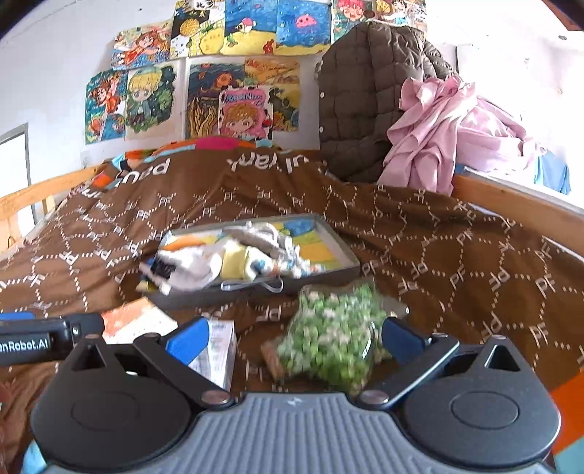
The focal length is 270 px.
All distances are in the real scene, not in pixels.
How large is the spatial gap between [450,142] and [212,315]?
599mm

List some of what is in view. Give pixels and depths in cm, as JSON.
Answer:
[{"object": "grey tray", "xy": [350, 272], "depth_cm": 42.7}]

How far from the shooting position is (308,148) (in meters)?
1.222

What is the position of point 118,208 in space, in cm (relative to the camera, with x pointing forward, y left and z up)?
(61.0, 47.8, 12.1)

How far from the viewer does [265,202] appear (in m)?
0.670

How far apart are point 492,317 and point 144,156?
1255mm

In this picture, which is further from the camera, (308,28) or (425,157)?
(308,28)

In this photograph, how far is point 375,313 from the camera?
0.304 metres

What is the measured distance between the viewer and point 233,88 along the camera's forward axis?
1048mm

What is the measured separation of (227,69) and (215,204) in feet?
2.614

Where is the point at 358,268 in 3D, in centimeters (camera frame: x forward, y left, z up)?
(43.0, -10.1, -2.5)

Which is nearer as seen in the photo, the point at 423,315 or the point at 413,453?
the point at 413,453

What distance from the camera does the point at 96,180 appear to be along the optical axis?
78.2cm

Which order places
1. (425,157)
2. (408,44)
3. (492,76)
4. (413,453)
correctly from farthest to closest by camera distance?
(492,76) > (408,44) > (425,157) > (413,453)

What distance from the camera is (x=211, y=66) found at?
0.986 m

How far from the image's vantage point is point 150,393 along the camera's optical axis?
0.052 meters

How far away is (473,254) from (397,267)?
138mm

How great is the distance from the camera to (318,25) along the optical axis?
0.972 m
